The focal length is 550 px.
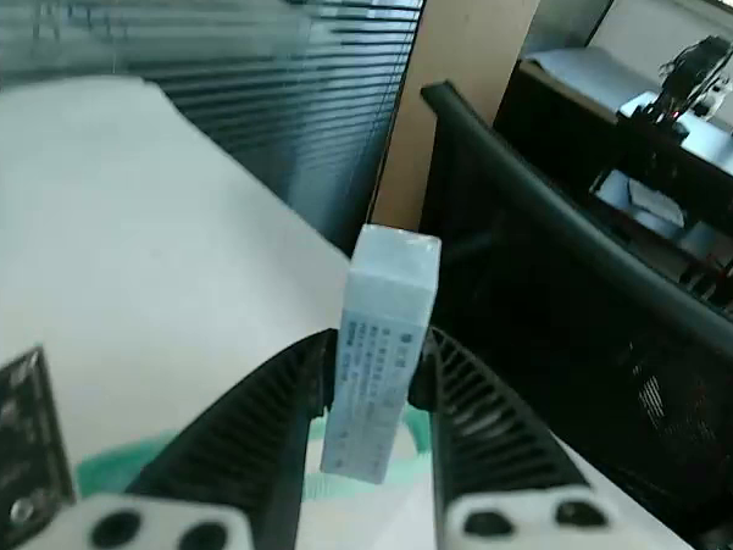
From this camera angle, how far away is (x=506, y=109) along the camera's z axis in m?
1.325

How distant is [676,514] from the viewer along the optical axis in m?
0.503

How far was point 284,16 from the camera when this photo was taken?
34.34 inches

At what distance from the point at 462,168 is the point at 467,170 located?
10 millimetres

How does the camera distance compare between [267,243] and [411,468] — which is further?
[267,243]

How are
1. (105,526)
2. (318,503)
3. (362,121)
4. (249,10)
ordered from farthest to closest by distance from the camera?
(362,121), (249,10), (318,503), (105,526)

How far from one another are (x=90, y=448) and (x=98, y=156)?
1.107ft

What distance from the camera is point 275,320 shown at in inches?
19.50

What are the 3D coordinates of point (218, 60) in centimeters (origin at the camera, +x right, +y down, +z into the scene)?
(-22.3, -32.5, 84.2)

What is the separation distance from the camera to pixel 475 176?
50.2cm

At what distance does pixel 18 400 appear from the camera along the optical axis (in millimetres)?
367

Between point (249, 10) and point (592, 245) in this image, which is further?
point (249, 10)

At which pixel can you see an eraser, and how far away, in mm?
[381,323], 119 mm

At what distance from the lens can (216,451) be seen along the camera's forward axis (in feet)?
0.309

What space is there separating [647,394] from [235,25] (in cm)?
74.0

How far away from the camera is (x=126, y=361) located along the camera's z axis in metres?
0.418

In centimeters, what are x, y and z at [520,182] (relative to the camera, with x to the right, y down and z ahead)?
(12.6, -7.6, 44.7)

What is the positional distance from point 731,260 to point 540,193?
84.8 cm

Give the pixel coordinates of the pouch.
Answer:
(107,470)
